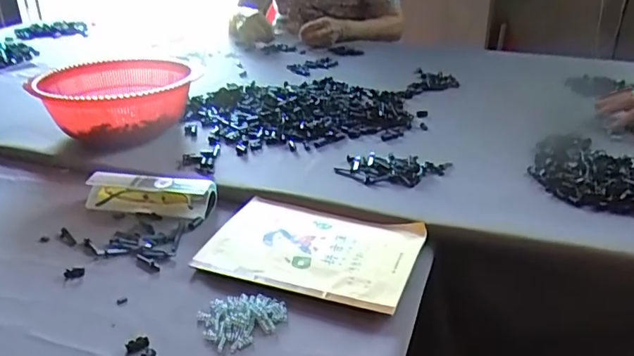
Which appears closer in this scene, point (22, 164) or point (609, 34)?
point (22, 164)

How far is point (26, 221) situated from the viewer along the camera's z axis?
25.06 inches

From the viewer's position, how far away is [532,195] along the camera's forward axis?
2.123 feet

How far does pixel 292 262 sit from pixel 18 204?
1.259ft

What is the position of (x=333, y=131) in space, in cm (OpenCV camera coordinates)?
(2.5, -7.1, 82.4)

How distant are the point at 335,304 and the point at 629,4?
2606mm

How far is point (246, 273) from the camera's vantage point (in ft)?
1.71

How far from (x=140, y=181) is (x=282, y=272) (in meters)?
0.25

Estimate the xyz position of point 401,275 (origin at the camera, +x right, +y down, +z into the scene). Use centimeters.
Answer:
(8.0, 9.2, 50.7)

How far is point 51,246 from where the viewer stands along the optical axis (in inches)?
23.33

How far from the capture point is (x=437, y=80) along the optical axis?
3.523ft

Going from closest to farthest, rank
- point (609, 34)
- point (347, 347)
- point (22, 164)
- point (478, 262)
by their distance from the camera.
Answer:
point (347, 347) → point (478, 262) → point (22, 164) → point (609, 34)

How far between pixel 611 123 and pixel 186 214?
66.3cm

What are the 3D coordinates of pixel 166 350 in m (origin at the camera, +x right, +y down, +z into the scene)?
(-0.123, 0.142, 0.439)

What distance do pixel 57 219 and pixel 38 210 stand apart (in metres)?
0.05

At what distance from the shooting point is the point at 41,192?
698 millimetres

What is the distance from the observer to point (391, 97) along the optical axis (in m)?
0.95

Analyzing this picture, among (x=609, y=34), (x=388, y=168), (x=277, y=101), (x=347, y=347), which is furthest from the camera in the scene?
(x=609, y=34)

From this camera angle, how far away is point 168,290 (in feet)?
1.70

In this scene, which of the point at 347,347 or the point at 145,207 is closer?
the point at 347,347

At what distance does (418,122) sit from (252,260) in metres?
0.45

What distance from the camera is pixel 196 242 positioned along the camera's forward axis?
59.5cm

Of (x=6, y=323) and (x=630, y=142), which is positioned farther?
(x=630, y=142)
